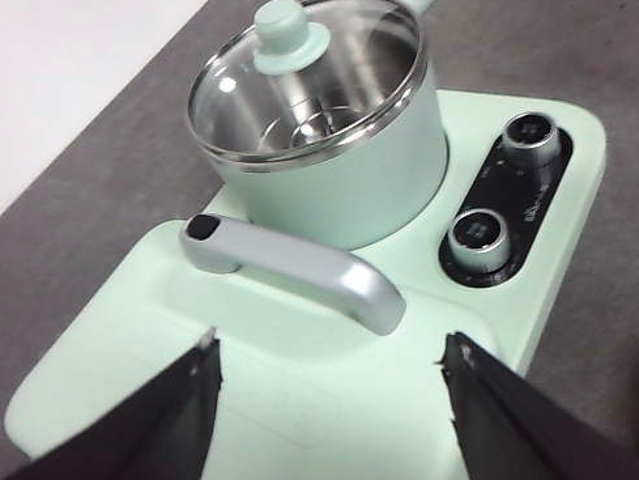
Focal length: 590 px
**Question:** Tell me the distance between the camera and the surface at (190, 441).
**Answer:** Somewhere near 10.5 centimeters.

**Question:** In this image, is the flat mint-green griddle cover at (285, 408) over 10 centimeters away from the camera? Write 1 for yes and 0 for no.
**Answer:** 1

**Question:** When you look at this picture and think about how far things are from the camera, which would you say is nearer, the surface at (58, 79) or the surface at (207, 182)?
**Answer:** It's the surface at (207, 182).

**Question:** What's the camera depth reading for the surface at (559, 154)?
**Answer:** About 36.9 centimeters.

